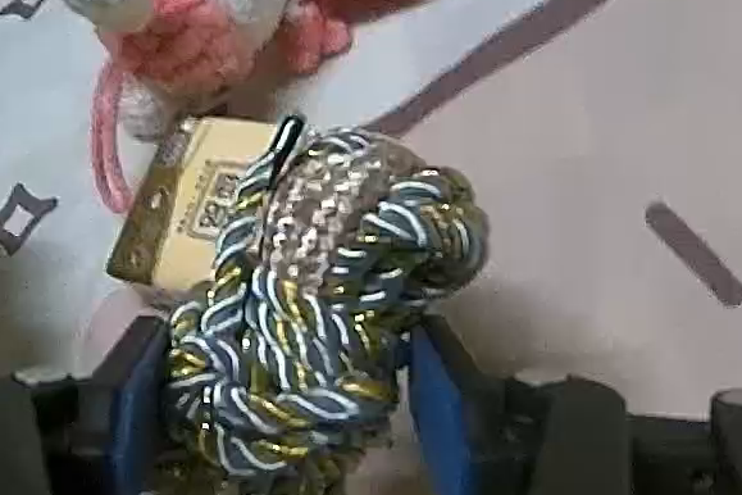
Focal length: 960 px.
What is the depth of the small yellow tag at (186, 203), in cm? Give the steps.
True size ≈ 5.2 cm
Endpoints: (147, 287), (227, 118)
Apparent size = √((227 - 147)² + (287 - 118)²) = 187 px
Depth = focal length · true size / apparent size = 960 · 5.2 / 187 = 26.7 cm
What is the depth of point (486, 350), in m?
0.226
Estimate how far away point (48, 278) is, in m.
0.302
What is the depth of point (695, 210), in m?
0.218
